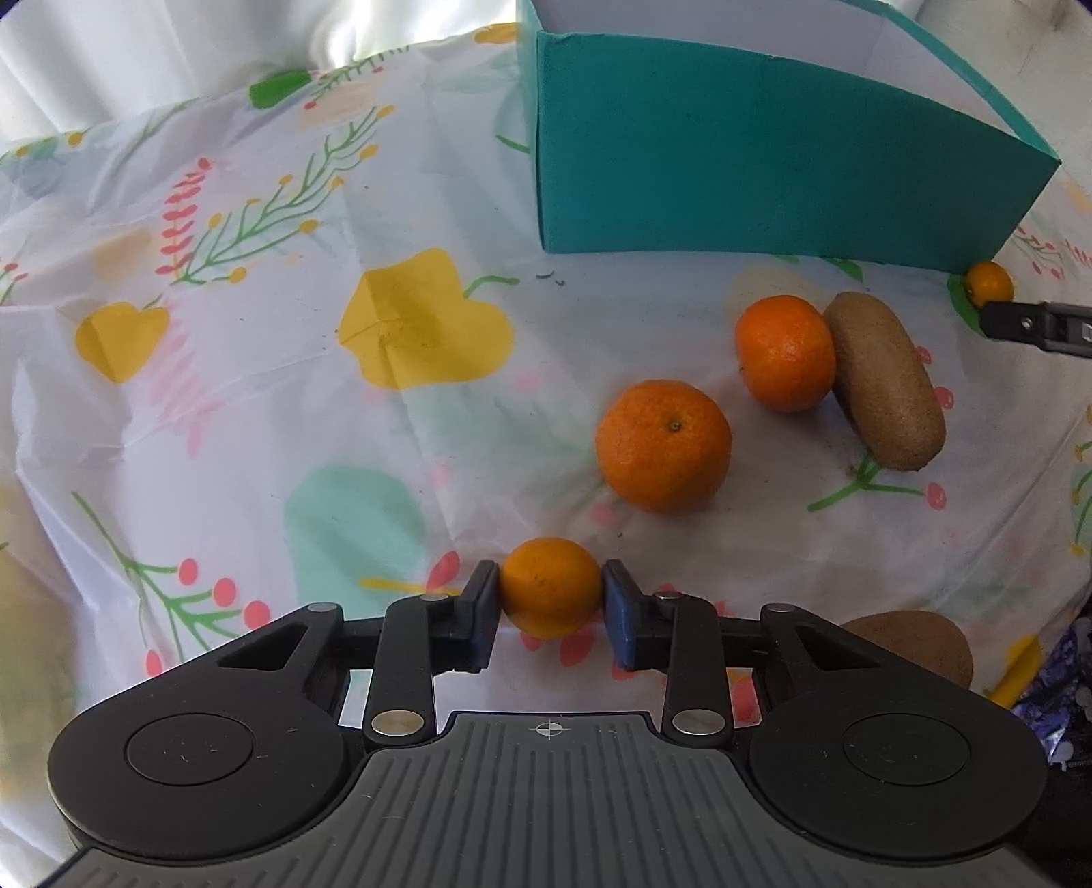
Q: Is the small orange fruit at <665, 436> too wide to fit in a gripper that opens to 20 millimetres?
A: yes
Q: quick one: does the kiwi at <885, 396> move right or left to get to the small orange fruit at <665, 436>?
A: left
